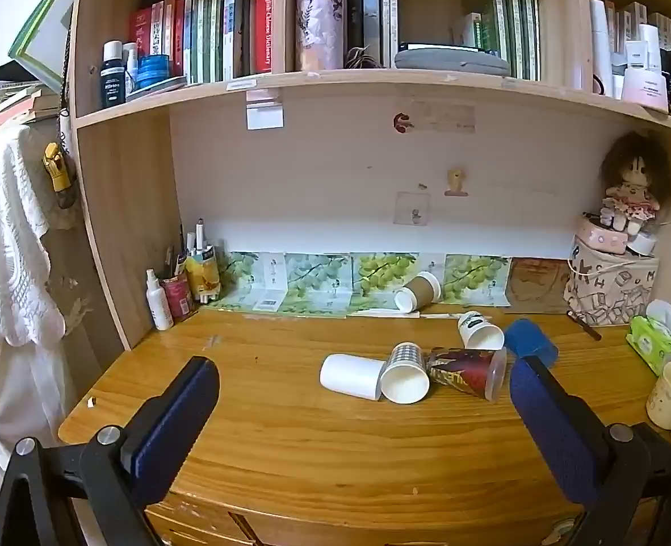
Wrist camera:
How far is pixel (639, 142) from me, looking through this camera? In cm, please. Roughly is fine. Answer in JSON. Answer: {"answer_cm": 51}
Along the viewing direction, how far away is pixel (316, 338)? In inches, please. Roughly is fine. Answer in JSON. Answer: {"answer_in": 26}
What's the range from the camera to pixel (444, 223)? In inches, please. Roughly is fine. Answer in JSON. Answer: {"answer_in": 29}
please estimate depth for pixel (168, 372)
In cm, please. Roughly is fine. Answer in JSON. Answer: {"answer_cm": 58}
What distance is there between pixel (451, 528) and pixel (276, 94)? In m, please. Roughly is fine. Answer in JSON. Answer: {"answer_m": 0.80}
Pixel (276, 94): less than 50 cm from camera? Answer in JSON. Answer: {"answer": false}
